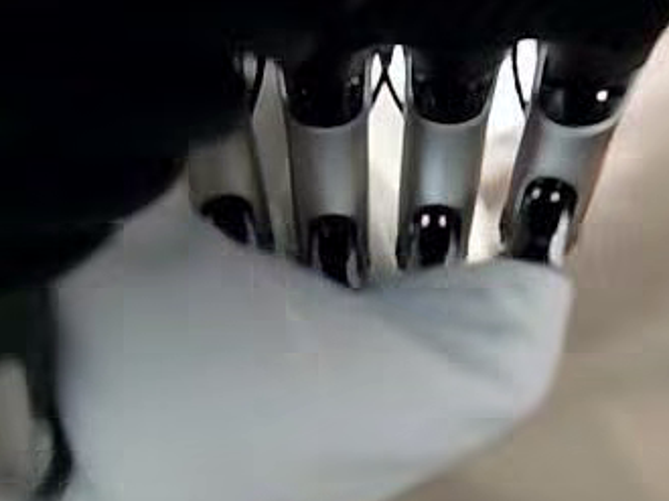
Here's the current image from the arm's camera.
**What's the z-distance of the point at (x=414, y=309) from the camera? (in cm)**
Approximately 10.9 centimetres.

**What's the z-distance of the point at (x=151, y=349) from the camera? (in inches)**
That's 3.9 inches.

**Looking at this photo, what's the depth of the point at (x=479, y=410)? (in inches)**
About 4.4 inches.

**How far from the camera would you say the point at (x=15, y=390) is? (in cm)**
It's roughly 8.8 centimetres from the lens.

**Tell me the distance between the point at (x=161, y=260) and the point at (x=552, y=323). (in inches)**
roughly 2.7 inches

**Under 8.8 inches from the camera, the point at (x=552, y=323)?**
Yes

